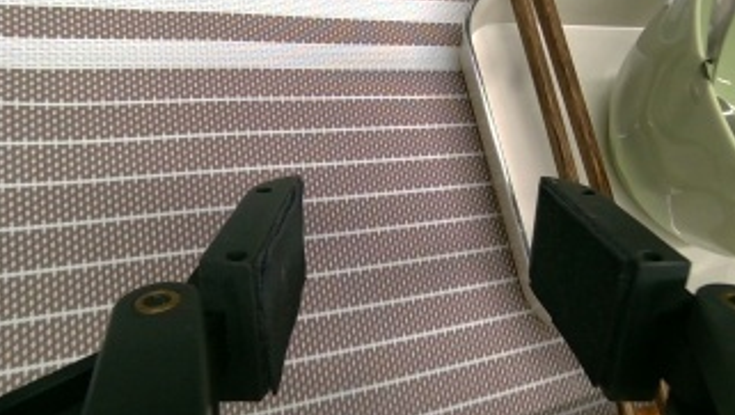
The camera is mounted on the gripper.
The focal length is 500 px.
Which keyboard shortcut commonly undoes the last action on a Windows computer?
Ctrl+Z commonly undoes the last action.
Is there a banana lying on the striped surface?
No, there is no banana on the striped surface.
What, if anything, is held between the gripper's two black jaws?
Nothing is held between the jaws.
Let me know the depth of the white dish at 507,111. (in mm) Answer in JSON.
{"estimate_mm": 203}
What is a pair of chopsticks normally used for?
Chopsticks are normally used for picking up and eating food.
